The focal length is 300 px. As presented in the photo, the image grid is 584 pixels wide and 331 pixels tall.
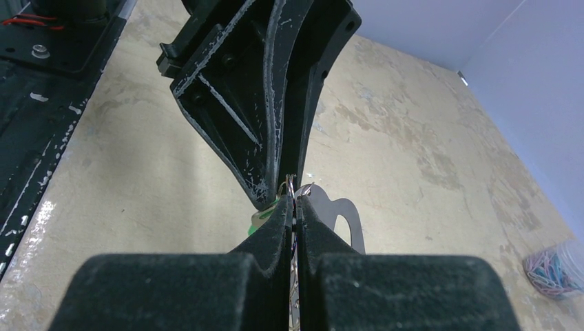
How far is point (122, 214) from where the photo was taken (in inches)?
9.01

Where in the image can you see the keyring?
(344, 221)

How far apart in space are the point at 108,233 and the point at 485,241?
1.367 feet

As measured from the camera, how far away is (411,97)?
55.6cm

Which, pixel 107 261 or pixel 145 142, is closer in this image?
pixel 107 261

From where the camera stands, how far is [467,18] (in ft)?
2.23

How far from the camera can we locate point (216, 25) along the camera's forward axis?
15.0 cm

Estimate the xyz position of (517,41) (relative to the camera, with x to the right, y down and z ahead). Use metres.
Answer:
(0.494, -0.290, 0.663)

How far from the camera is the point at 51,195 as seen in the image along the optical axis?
21.7 cm

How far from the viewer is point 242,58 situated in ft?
0.52

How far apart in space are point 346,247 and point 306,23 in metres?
0.14

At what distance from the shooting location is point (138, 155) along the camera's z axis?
0.26 meters

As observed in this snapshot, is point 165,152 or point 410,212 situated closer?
point 165,152

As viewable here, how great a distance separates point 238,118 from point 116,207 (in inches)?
5.56

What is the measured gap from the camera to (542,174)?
0.56 meters

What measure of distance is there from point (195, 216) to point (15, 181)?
126 mm

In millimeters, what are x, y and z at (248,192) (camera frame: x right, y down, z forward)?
(-27, 12, 165)

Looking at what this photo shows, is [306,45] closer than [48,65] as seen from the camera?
Yes
